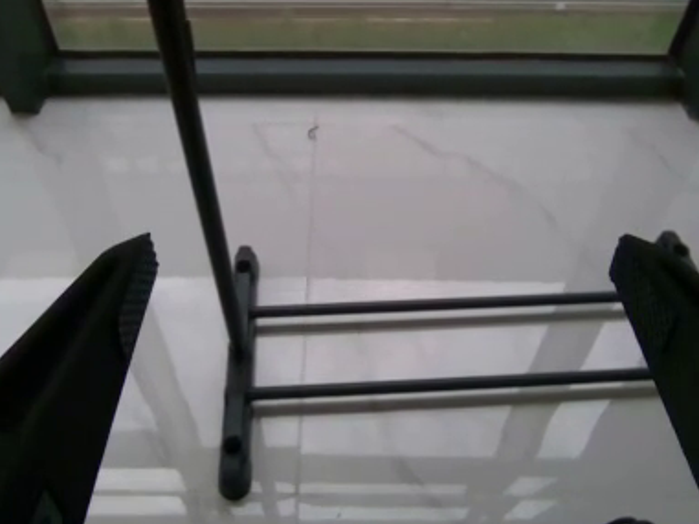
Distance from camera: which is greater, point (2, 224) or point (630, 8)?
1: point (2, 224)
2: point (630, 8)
2

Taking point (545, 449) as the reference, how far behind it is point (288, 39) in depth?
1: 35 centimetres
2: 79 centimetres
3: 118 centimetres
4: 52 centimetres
4

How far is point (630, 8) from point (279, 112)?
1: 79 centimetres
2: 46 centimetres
1

